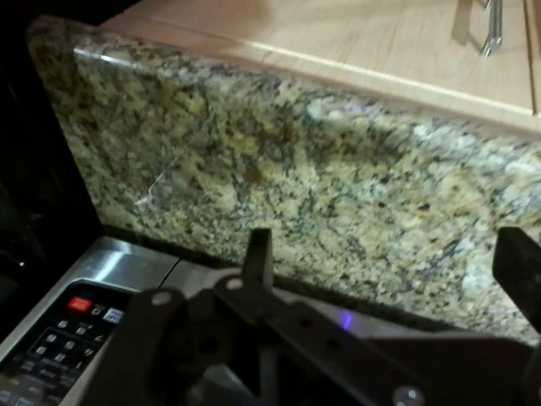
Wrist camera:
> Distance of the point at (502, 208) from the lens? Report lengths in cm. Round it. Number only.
26
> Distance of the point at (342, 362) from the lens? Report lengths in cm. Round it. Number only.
8
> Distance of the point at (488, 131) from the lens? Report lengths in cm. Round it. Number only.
25
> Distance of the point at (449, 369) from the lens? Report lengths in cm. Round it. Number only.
8
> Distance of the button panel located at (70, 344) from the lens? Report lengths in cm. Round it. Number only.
39
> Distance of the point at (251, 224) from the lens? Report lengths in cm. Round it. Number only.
38
